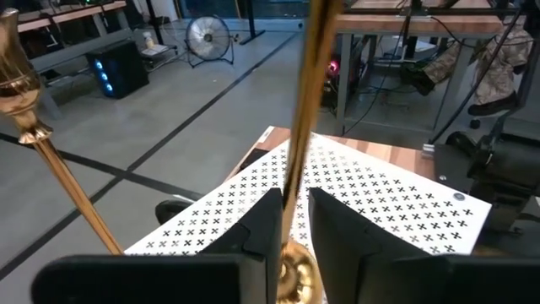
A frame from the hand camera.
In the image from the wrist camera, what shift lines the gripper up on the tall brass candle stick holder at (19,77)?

Left by 0.104 metres, up by 0.048 metres.

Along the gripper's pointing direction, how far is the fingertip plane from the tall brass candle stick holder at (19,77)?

0.008 metres.

